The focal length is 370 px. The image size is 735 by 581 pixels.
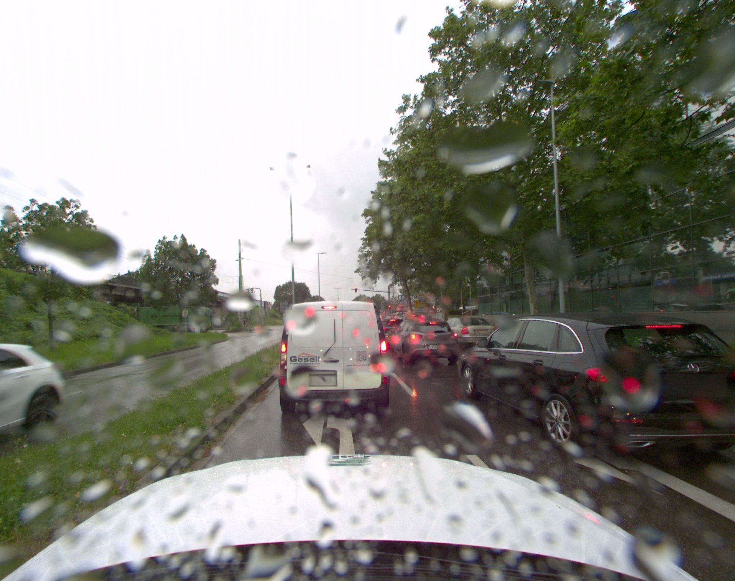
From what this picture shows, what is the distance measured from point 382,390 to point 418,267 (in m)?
28.7

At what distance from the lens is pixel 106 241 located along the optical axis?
60.6ft

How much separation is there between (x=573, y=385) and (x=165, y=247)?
3286cm

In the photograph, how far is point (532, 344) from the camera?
212 inches

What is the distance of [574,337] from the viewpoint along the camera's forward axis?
439 cm

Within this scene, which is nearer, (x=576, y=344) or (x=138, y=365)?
(x=576, y=344)

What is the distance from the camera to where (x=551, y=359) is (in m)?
4.46

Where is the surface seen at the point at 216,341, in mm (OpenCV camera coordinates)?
(-12174, 4025, 28527)

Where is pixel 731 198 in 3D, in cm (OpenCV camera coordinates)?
(2032, -501, 2329)

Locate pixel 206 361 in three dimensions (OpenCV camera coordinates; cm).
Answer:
(-643, 279, 1408)

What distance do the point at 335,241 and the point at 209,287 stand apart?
3029cm

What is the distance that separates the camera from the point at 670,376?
150 inches

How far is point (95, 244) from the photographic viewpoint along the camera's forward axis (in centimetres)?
1764

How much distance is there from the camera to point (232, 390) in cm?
668

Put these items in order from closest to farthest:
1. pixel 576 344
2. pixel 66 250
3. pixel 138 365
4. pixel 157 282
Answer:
pixel 576 344
pixel 66 250
pixel 138 365
pixel 157 282

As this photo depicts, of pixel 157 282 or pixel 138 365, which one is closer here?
pixel 138 365

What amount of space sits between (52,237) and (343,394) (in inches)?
672

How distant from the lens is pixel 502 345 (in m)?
6.04

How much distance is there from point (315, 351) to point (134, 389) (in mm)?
5847

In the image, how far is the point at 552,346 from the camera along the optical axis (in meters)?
4.58

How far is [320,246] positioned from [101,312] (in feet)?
107

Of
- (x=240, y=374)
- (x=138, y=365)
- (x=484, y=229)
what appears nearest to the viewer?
(x=240, y=374)

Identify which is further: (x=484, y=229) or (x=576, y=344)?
(x=484, y=229)
